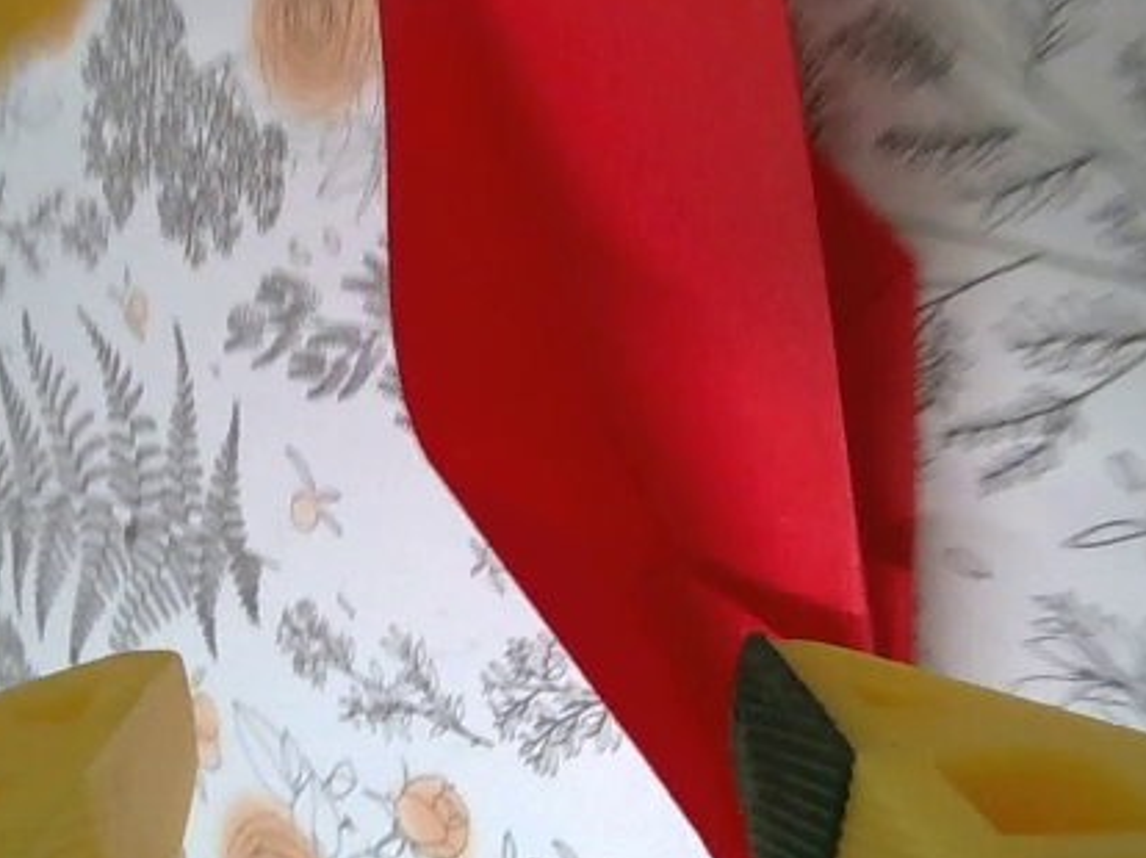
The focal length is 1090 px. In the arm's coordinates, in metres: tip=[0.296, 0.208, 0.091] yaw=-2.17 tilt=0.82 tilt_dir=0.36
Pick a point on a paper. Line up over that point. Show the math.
Paper: pixel (629, 286)
Where the gripper would land: (820, 531)
Offset right in the image ≈ -0.030 m
Offset up in the image ≈ 0.034 m
Image right, in the arm's axes = (cos(yaw), sin(yaw)) = (cos(-2.17), sin(-2.17)) = (-0.564, -0.826)
Image up, in the arm's axes = (-sin(yaw), cos(yaw)) = (0.826, -0.564)
Move = offset right · image right + offset up · image up = -0.030 · (-0.564, -0.826) + 0.034 · (0.826, -0.564) = (0.045, 0.006) m
Target = tip + move = (0.296, 0.208) + (0.045, 0.006) = (0.341, 0.214) m
Distance to move = √(0.045² + 0.006²) = 0.045 m
Lined up to begin with (within 0.02 m)? 0.045 ≥ 0.02, so no
